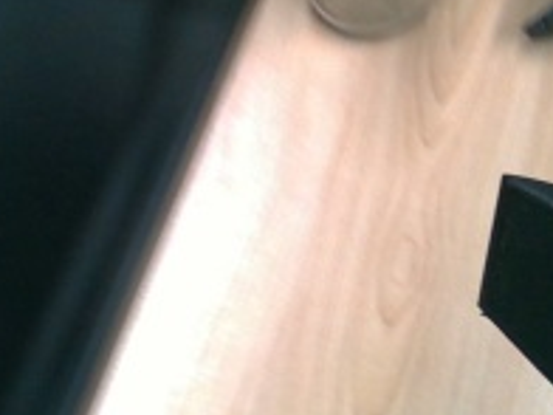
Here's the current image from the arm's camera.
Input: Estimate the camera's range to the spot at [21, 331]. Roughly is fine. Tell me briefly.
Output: About 11in.
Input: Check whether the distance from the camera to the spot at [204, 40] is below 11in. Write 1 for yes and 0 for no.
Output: 0
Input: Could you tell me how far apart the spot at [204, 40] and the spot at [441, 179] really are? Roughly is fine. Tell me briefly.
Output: 6in
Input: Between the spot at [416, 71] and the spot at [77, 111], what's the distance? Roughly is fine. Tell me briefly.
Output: Just about 8in.
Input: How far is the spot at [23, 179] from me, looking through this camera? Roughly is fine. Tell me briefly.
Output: Somewhere near 12in.
